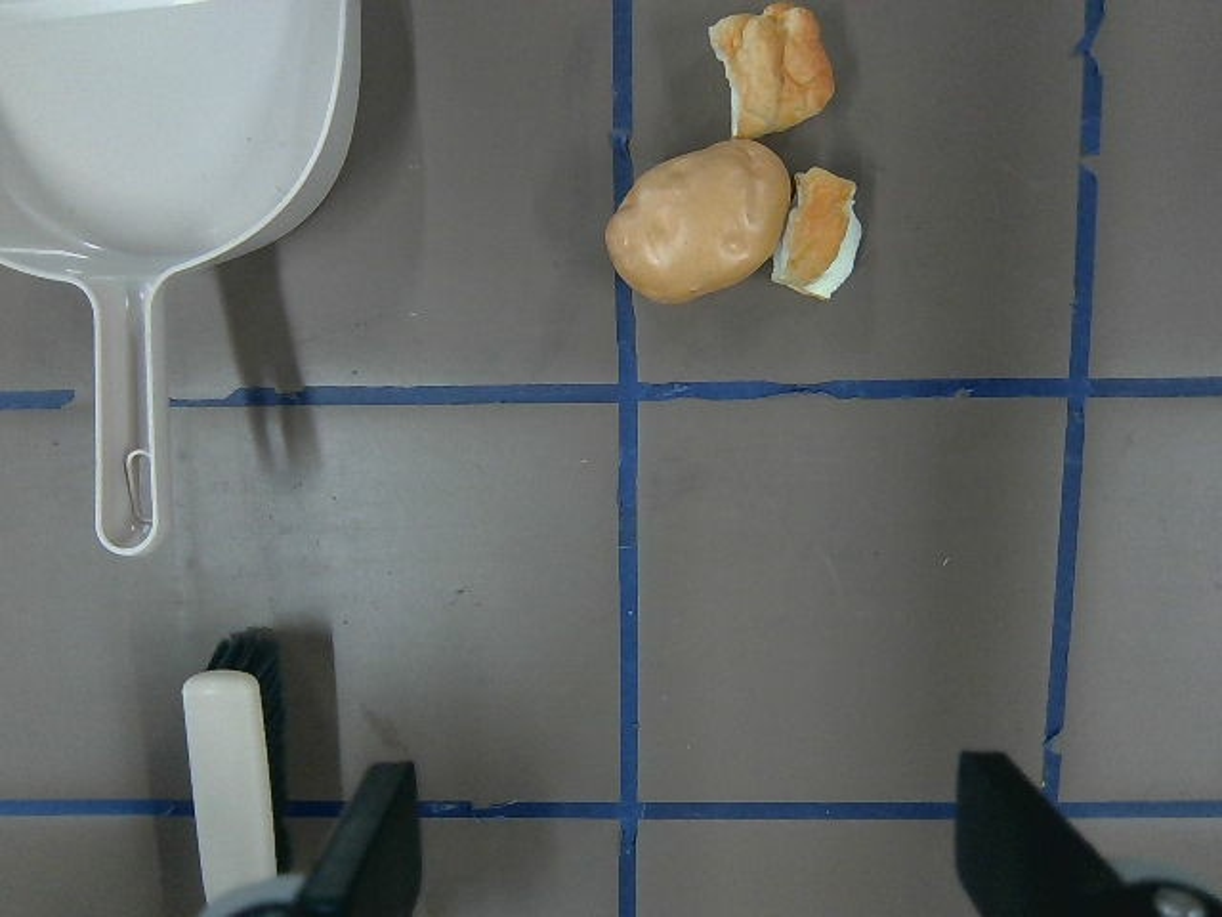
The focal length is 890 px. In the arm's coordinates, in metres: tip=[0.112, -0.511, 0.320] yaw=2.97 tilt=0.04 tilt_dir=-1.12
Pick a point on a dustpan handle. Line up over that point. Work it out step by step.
Dustpan handle: at (128, 363)
Going straight down, the gripper lands at: (654, 519)
Gap right in the picture ≈ -0.240 m
Gap up in the picture ≈ 0.088 m
Picture right, in the arm's axes = (cos(yaw), sin(yaw)) = (cos(2.97), sin(2.97)) = (-0.985, 0.171)
Picture up, in the arm's axes = (-sin(yaw), cos(yaw)) = (-0.171, -0.985)
Move = gap right × picture right + gap up × picture up = -0.240 × (-0.985, 0.171) + 0.088 × (-0.171, -0.985) = (0.221, -0.128) m
New position = tip + move = (0.112, -0.511) + (0.221, -0.128) = (0.333, -0.639) m
Length of the move = √(0.221² + (-0.128)²) = 0.255 m
Lined up before the move (within 0.02 m)? 0.255 ≥ 0.02, so no
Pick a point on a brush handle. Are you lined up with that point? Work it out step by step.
Brush handle: at (226, 746)
Going straight down, the gripper lands at: (654, 519)
Gap right in the picture ≈ -0.220 m
Gap up in the picture ≈ -0.104 m
Picture right, in the arm's axes = (cos(yaw), sin(yaw)) = (cos(2.97), sin(2.97)) = (-0.985, 0.171)
Picture up, in the arm's axes = (-sin(yaw), cos(yaw)) = (-0.171, -0.985)
Move = gap right × picture right + gap up × picture up = -0.220 × (-0.985, 0.171) + (-0.104) × (-0.171, -0.985) = (0.234, 0.065) m
New position = tip + move = (0.112, -0.511) + (0.234, 0.065) = (0.346, -0.446) m
Length of the move = √(0.234² + 0.065²) = 0.243 m
Lined up (within 0.02 m)? 0.243 ≥ 0.02, so no
